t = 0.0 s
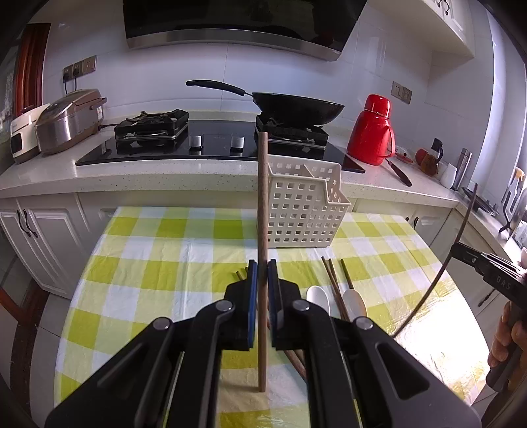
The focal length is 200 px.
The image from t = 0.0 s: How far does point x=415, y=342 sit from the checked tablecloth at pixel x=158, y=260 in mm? 462mm
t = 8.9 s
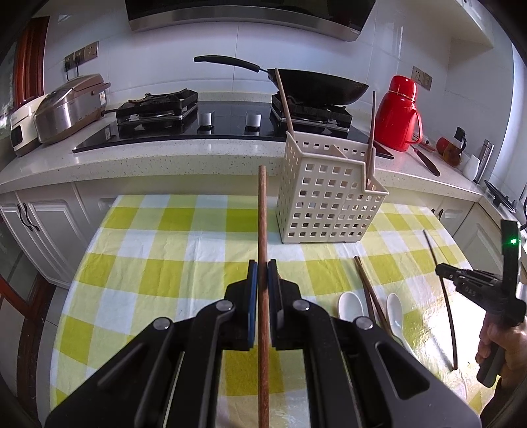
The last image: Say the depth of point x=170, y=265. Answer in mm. 253mm
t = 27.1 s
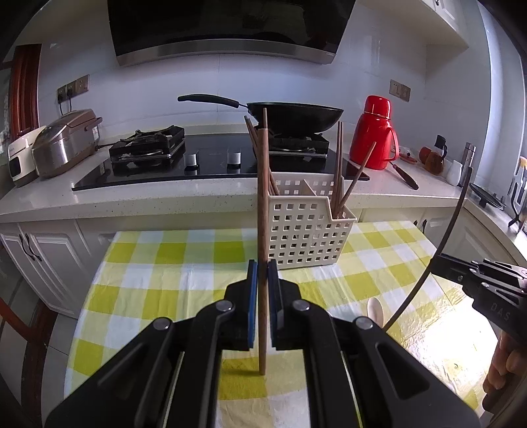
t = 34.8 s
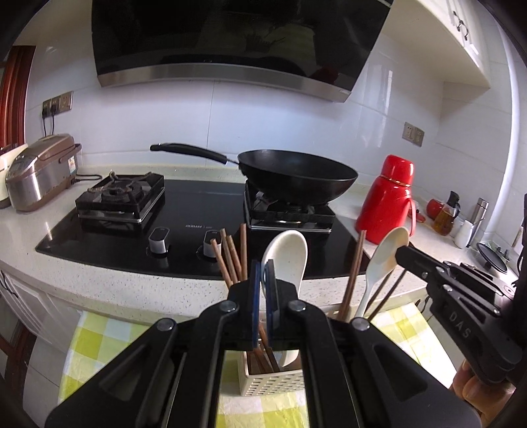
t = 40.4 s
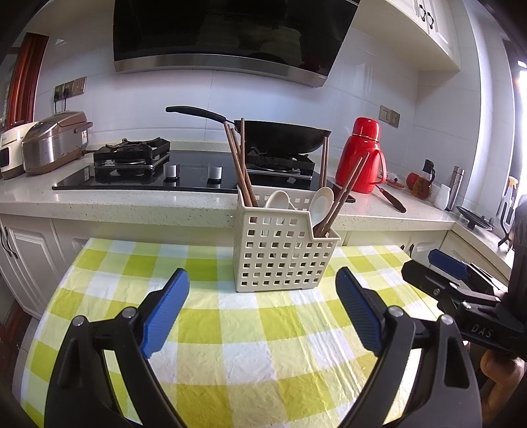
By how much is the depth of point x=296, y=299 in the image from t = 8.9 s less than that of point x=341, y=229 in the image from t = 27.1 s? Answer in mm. 221mm
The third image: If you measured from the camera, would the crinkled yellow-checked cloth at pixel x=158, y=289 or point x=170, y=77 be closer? the crinkled yellow-checked cloth at pixel x=158, y=289
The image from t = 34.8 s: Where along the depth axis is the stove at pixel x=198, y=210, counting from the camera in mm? 502mm
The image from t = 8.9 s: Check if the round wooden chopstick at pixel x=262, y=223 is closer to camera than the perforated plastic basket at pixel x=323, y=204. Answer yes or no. yes
